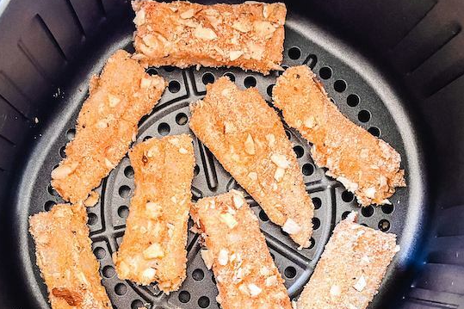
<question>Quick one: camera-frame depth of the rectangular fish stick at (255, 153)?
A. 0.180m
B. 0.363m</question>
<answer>B.</answer>
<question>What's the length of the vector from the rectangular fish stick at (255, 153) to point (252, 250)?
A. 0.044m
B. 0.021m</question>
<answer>A.</answer>
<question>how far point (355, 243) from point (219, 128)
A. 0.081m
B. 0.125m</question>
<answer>A.</answer>
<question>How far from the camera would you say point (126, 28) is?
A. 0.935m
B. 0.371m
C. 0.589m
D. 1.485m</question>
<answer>B.</answer>
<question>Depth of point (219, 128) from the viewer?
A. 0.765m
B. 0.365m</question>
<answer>B.</answer>
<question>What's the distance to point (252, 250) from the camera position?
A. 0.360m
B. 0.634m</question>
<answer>A.</answer>
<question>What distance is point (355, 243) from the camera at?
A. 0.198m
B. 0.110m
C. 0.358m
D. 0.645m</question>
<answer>C.</answer>
